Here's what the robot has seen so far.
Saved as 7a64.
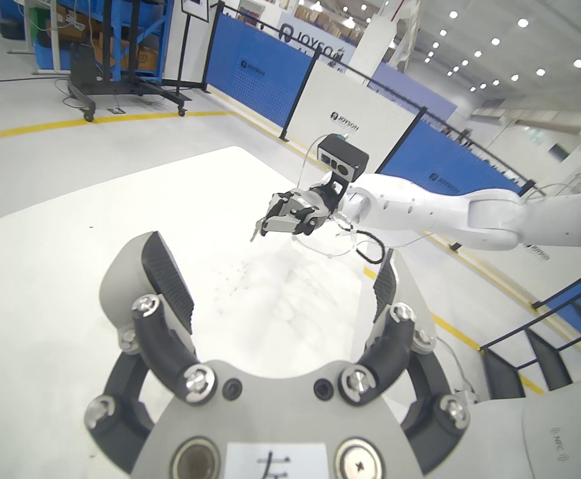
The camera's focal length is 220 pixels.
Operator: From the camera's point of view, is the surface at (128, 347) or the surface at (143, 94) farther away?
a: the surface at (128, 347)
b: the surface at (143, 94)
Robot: b
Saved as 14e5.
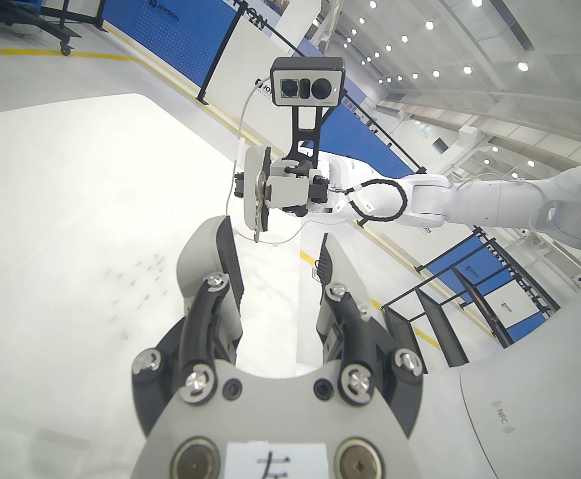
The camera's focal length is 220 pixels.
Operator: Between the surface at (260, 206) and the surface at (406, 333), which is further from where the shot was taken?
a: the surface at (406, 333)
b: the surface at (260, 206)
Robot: a
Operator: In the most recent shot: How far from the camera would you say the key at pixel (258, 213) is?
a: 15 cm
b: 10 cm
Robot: a
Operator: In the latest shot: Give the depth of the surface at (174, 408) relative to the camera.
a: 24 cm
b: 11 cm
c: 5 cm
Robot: c
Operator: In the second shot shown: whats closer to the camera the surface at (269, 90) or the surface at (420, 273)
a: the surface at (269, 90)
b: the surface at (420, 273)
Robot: a
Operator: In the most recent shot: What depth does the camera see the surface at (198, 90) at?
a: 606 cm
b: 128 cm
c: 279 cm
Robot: c
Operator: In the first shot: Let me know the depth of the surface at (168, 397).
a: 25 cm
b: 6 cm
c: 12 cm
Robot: a
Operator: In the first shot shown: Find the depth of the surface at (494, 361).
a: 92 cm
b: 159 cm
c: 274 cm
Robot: b
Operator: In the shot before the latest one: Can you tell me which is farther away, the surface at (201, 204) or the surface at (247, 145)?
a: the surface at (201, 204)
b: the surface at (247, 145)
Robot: b
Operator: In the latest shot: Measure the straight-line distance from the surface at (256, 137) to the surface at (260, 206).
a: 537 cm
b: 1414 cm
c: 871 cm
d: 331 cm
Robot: d
